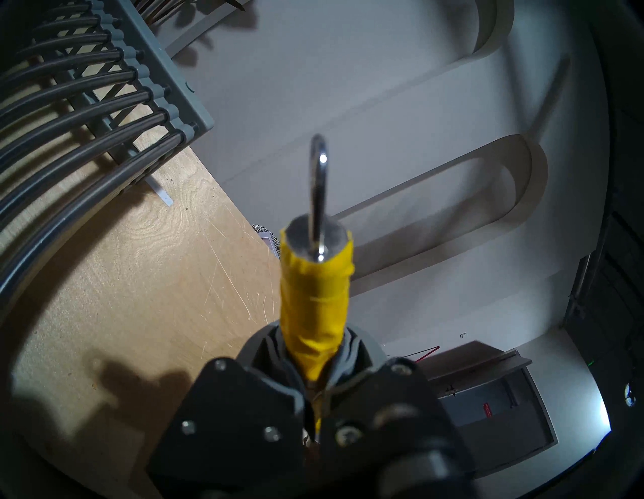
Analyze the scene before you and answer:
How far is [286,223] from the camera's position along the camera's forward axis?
164.2 cm

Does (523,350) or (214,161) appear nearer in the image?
(214,161)

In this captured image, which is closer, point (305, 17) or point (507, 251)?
point (305, 17)

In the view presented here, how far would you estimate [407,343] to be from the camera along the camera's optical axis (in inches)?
116.34

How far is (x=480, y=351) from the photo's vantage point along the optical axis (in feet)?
10.567

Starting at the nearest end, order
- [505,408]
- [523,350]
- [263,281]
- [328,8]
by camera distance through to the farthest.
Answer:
[263,281], [328,8], [523,350], [505,408]

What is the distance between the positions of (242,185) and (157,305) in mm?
1418

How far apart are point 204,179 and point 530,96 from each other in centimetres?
184.8

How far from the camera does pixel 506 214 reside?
1862mm

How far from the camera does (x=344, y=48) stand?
120.6 cm

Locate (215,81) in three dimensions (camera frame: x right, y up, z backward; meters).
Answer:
(-0.581, 0.957, -1.285)

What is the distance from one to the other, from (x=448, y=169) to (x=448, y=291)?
3.504 feet

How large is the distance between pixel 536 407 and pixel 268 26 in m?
4.986

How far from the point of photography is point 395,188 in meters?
1.718

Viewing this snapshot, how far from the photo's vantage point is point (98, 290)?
13.9 centimetres

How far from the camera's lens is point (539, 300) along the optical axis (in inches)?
103.70

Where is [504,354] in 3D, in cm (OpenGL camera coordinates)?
(286.1, -162.3, -326.9)
